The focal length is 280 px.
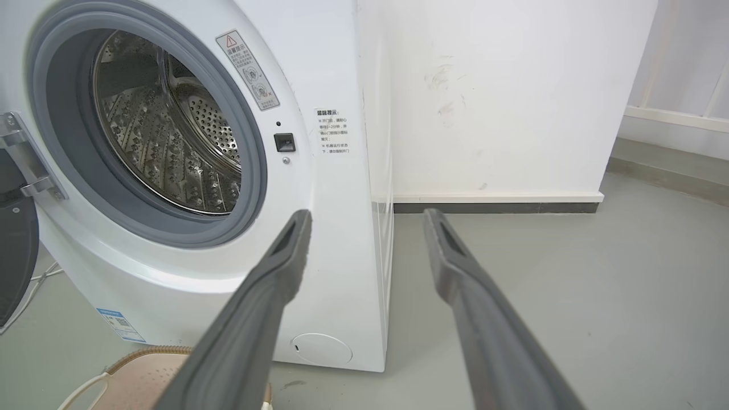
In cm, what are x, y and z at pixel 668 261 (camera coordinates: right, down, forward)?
(82.3, 16.5, 71.6)

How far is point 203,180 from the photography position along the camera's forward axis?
71.7 cm

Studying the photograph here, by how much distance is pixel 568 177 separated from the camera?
35.44 inches

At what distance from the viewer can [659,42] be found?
1.021 m

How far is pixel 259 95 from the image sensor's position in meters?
0.312

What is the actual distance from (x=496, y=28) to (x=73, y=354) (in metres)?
1.349

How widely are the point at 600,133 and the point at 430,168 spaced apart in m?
0.509

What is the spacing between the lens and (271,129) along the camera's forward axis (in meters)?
0.331

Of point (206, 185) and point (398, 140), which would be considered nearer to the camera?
point (206, 185)

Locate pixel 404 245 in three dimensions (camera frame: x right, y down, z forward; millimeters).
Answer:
(135, 143, 902)

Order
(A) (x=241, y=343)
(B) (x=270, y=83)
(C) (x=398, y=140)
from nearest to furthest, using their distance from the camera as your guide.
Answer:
1. (A) (x=241, y=343)
2. (B) (x=270, y=83)
3. (C) (x=398, y=140)

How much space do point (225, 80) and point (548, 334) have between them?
29.58 inches

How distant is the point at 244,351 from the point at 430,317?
0.680 metres

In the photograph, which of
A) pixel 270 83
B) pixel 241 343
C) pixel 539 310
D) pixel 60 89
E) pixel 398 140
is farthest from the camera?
pixel 398 140

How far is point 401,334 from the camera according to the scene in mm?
635

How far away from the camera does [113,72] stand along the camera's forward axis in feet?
1.630

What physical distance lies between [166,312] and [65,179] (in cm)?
28.8

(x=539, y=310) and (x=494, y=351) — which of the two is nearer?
(x=494, y=351)

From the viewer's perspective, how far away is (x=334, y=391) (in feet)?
1.775

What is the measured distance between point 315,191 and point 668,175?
1.413 metres

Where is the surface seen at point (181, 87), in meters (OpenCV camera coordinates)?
(-0.458, -0.287, 0.705)

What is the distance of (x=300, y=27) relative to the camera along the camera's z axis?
0.254m
